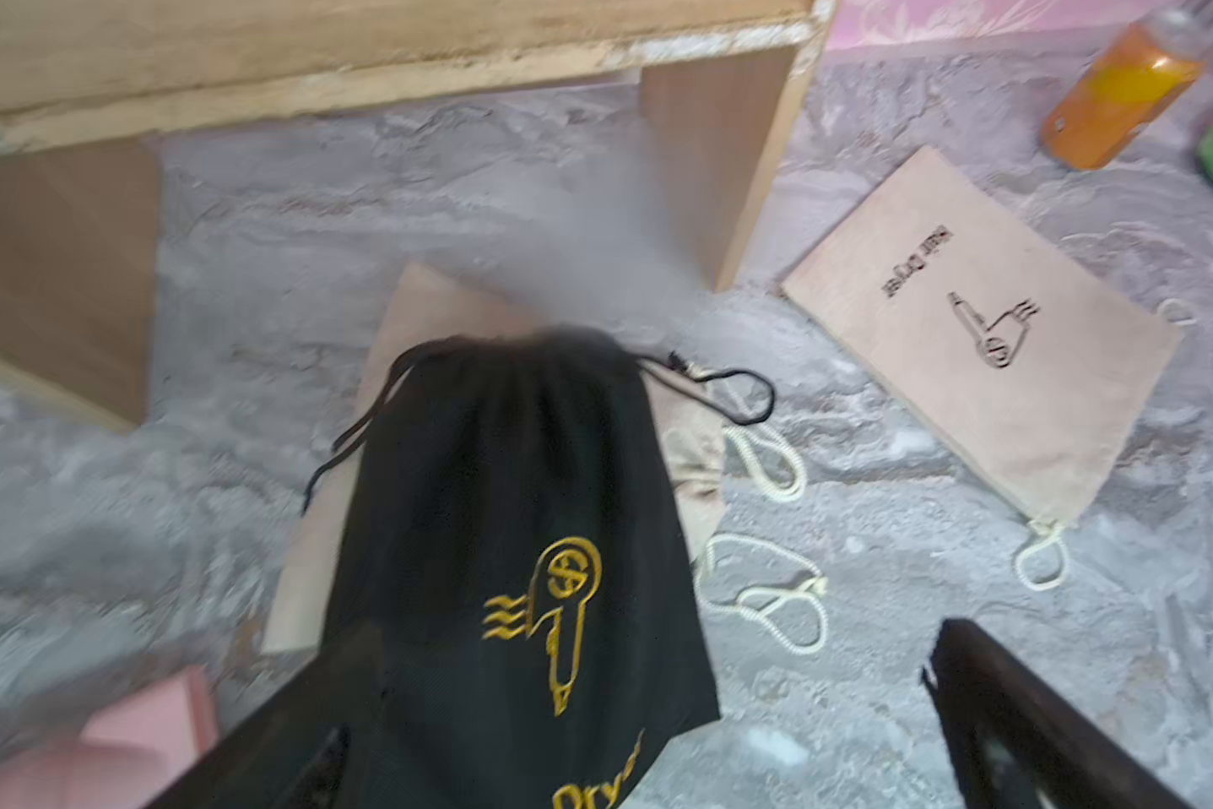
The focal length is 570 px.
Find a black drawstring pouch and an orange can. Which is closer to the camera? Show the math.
Black drawstring pouch: pixel (512, 567), depth ≈ 21.0 cm
Orange can: pixel (1149, 67), depth ≈ 43.4 cm
Depths: 21.0 < 43.4
Answer: black drawstring pouch
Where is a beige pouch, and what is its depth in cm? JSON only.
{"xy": [1025, 360], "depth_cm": 42.8}
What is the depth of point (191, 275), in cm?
39.0
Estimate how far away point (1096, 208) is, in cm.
50.7
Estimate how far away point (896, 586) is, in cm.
35.1
